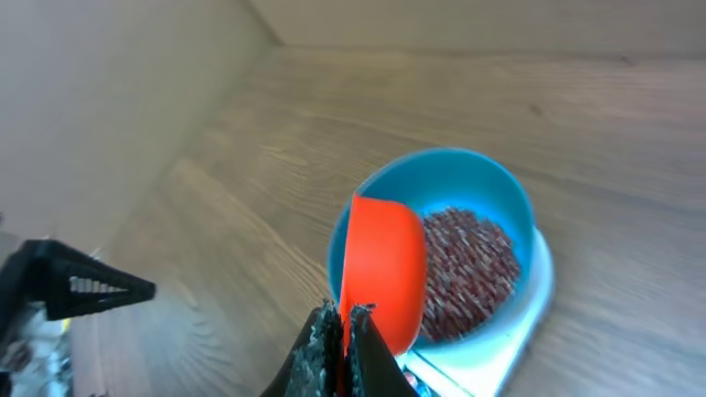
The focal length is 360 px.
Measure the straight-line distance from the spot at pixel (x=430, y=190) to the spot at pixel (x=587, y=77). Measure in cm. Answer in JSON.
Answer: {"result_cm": 22.7}
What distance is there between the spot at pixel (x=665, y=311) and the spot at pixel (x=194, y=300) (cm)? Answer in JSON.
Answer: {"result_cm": 57.1}
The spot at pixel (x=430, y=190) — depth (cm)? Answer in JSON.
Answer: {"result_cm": 34.6}
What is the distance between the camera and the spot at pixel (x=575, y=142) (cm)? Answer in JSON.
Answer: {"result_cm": 36.0}
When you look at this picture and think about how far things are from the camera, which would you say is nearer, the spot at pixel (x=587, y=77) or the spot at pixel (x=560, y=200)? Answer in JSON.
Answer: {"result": "spot at pixel (x=560, y=200)"}
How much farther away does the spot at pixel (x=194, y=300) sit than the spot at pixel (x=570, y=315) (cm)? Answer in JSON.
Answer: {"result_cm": 28.1}
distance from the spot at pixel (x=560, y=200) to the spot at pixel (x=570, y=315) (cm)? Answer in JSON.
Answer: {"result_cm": 10.9}
